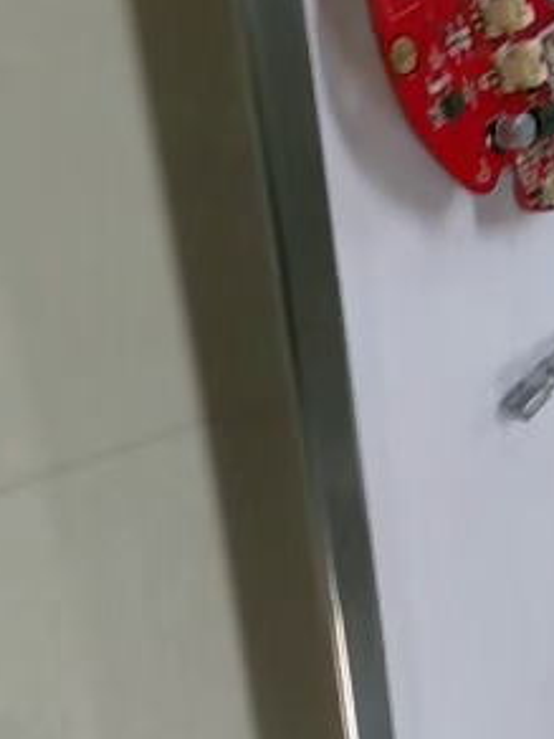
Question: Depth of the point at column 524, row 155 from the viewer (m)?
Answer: 0.213 m.

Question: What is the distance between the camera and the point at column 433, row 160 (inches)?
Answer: 8.6 in.

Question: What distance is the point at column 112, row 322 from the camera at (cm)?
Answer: 18.8 cm.

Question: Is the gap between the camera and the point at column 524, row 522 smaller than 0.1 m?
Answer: No.

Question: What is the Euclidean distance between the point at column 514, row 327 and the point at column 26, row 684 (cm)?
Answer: 13.5 cm.

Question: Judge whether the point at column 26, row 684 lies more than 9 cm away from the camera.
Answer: Yes.

